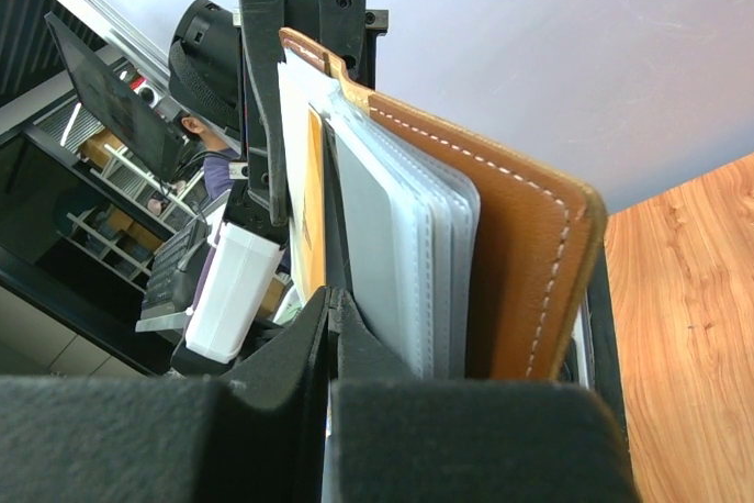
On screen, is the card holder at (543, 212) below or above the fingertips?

above

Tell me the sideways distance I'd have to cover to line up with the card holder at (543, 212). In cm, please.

3.4 right

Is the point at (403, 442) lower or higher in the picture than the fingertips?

lower

